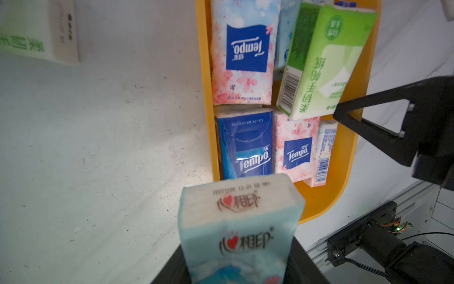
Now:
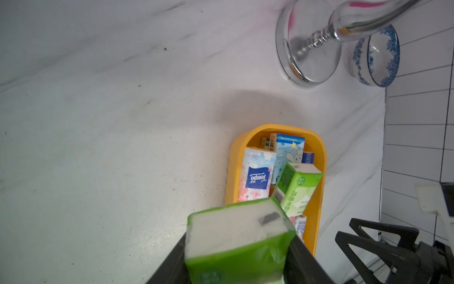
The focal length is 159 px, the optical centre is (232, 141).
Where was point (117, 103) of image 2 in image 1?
out of view
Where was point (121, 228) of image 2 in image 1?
[71, 160]
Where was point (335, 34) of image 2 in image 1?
out of view
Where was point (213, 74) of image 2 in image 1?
out of view
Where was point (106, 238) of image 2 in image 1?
[55, 175]
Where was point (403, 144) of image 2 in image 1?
out of view
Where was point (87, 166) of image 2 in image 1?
out of view
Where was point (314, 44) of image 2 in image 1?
out of view
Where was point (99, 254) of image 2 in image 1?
[55, 194]
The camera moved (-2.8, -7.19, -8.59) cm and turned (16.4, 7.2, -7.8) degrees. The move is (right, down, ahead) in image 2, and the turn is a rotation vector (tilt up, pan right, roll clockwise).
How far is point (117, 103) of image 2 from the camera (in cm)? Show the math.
In image 1: out of view, so can't triangulate
Estimated depth ≈ 19.4 cm
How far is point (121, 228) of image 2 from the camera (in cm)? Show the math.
In image 1: (71, 160)
Lens distortion: small, but non-square pixels can throw off triangulation
Estimated depth ≈ 20.9 cm
